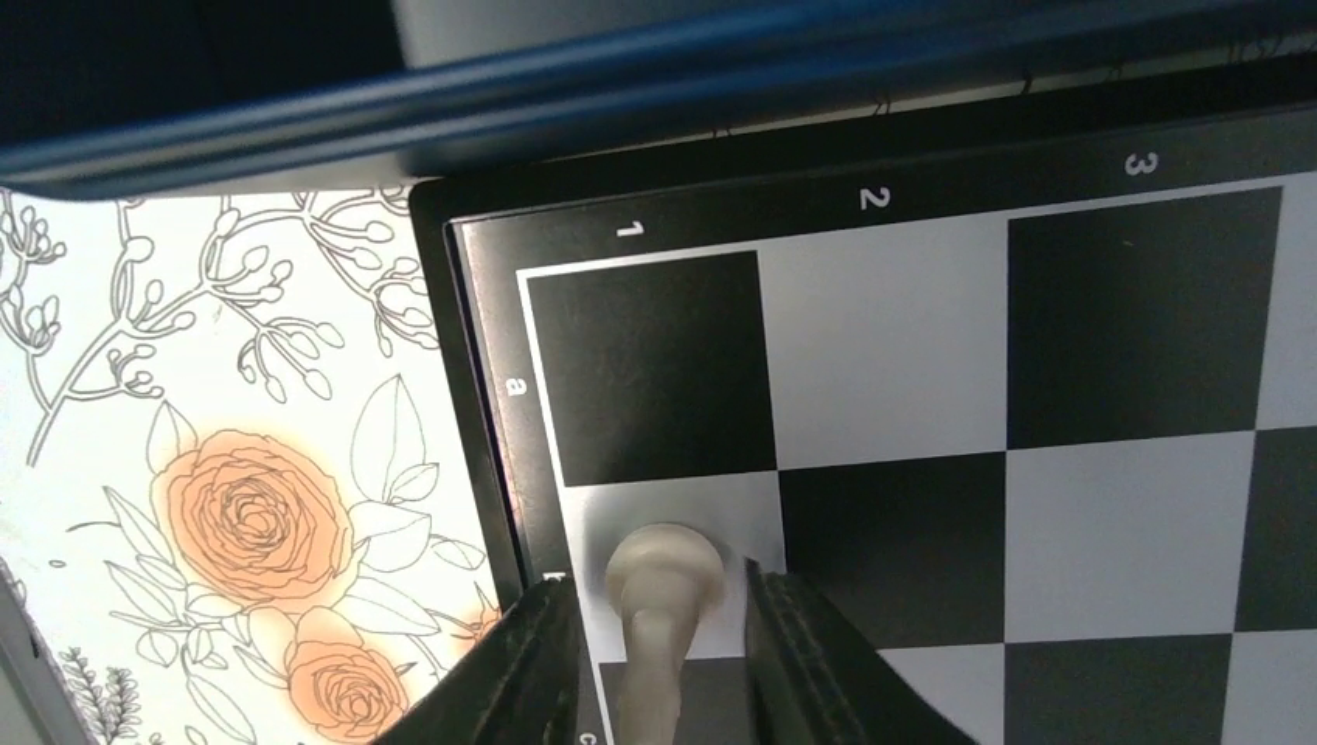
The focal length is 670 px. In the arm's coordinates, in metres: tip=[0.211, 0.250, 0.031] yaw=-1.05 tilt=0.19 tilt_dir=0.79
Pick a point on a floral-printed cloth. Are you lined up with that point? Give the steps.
Floral-printed cloth: pixel (244, 567)
Where the gripper would land: (674, 615)
Error right in the picture ≈ -0.087 m
Error up in the picture ≈ -0.011 m, after correcting for the viewing angle (in raw pixels, the point is above the landing spot)
Picture right, in the arm's axes = (cos(yaw), sin(yaw)) = (cos(-1.05), sin(-1.05)) = (0.498, -0.867)
Picture up, in the arm's axes = (-sin(yaw), cos(yaw)) = (0.867, 0.498)
Move = error right × picture right + error up × picture up = -0.087 × (0.498, -0.867) + (-0.011) × (0.867, 0.498) = (-0.053, 0.070) m
Goal = tip + move = (0.211, 0.250) + (-0.053, 0.070) = (0.158, 0.320) m
Length of the move = √((-0.053)² + 0.070²) = 0.088 m
Lined up (within 0.02 m)? 0.088 ≥ 0.02, so no
